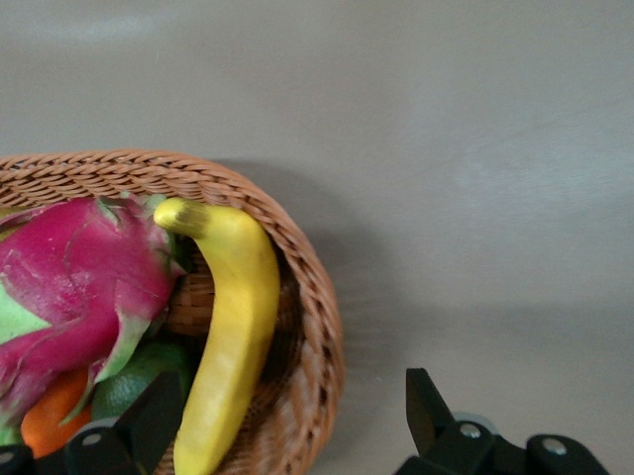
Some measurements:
Operator: How much must you move, and which ways, to put your fingers on the wicker basket @ (287, 427) (centimeters)?
Robot: 0.9 to the left, 6.9 down and 7.1 forward
